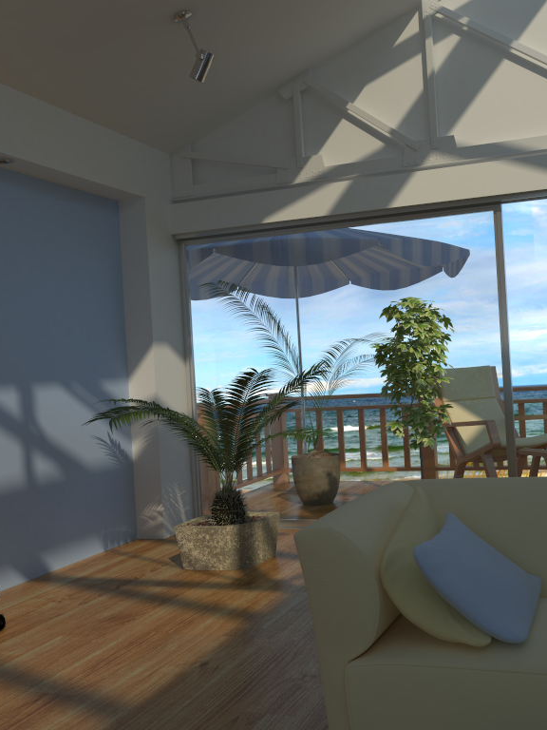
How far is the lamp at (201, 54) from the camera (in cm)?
430.5
